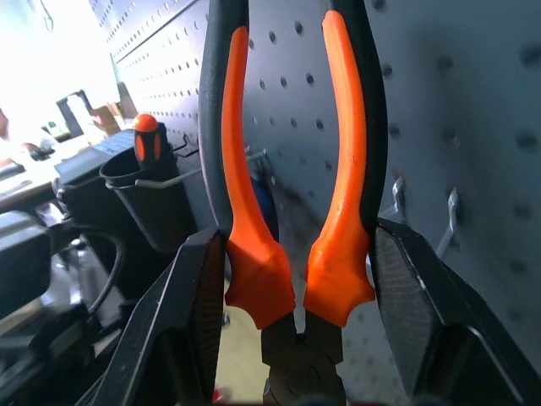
Is the screwdriver at (150, 144)'s width bigger than 20 mm? Write 1 for yes and 0 for no.
Answer:
1
Give an estimate of the overall length of the screwdriver at (150, 144). Use a full sentence.
Answer:
The overall length of the screwdriver at (150, 144) works out to 49 mm.
Work out how far the screwdriver at (150, 144) is from the camera's viewpoint. Tell me briefly.
Answer:
The camera depth at the screwdriver at (150, 144) is 326 mm.
